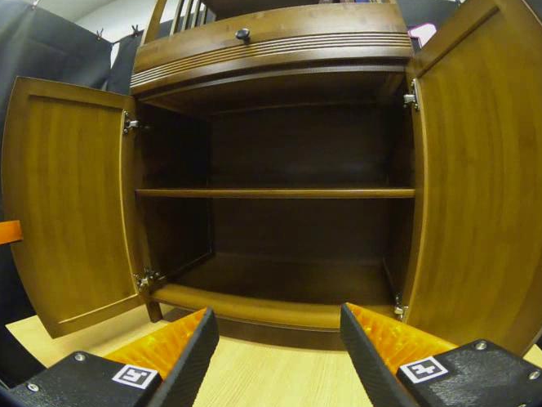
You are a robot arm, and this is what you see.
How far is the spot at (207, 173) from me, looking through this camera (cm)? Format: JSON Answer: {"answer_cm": 79.2}
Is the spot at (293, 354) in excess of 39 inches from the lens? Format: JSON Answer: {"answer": false}
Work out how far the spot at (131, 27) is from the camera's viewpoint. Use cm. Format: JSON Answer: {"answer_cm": 92.8}
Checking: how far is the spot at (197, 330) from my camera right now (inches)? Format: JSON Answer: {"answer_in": 4.8}
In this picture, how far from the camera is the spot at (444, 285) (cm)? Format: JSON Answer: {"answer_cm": 24.4}
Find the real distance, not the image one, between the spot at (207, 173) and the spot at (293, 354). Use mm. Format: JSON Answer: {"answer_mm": 616}
